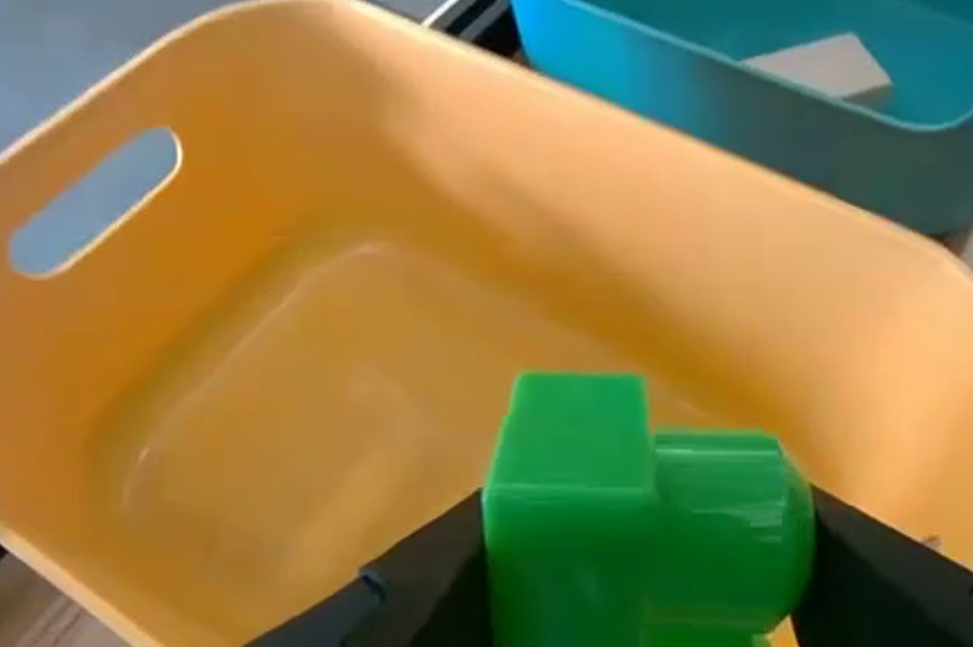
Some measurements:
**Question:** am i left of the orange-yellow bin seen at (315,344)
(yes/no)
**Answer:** no

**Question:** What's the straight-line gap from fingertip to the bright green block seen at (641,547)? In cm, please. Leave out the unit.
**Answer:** 2.9

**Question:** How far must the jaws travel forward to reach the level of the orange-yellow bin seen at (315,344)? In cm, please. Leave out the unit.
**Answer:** 11.7

